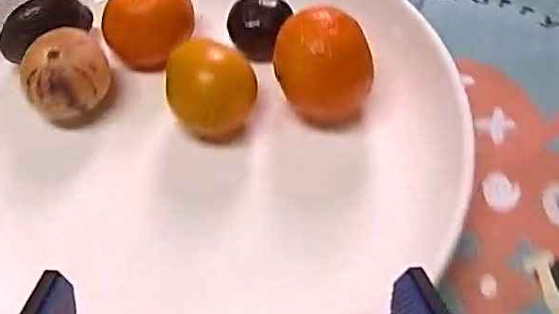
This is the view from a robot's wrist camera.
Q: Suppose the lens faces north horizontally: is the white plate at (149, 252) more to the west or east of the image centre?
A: west
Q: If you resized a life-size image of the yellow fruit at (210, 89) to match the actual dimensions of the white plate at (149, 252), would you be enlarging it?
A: yes
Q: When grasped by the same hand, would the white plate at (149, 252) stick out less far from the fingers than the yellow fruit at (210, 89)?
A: no
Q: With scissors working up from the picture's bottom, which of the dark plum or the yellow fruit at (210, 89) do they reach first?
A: the yellow fruit
